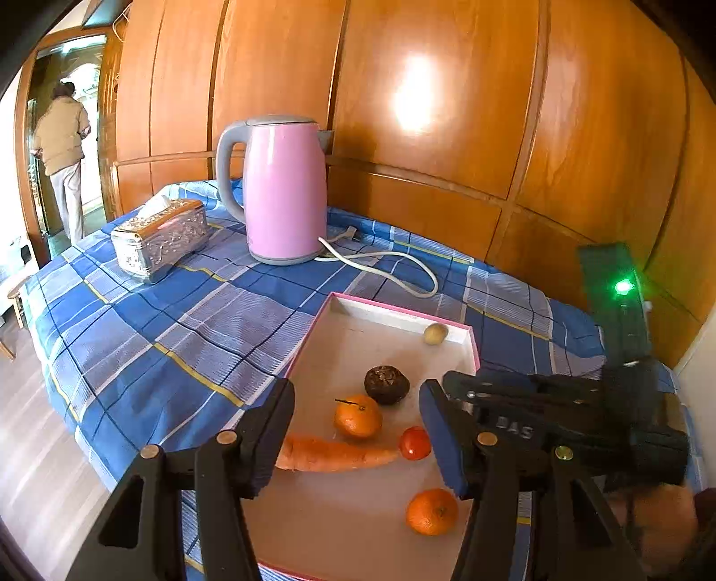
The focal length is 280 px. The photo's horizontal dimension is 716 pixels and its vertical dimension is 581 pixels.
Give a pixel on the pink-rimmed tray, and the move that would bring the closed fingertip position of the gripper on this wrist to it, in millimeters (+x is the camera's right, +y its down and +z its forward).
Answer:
(472, 353), offset (136, 15, 166)

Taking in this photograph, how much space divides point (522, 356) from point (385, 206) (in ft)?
1.278

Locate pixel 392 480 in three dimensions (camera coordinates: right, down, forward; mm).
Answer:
(31, 142, 199)

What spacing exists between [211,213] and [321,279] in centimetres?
42.8

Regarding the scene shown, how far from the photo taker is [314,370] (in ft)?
0.924

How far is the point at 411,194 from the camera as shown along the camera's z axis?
507mm

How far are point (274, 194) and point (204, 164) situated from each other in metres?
0.477

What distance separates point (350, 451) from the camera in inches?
7.65

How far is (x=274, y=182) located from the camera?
36.9 cm

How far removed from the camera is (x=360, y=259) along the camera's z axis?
490 millimetres

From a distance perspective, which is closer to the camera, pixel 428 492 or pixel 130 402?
pixel 428 492

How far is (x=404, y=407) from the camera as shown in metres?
0.262

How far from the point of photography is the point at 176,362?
0.859ft

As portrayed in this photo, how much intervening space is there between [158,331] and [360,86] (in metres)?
0.556

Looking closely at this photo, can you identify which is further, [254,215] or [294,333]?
[254,215]

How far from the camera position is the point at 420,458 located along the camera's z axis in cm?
20.6

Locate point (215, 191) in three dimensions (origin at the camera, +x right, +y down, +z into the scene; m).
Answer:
(-0.392, -0.335, 0.646)

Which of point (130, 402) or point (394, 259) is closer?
point (130, 402)
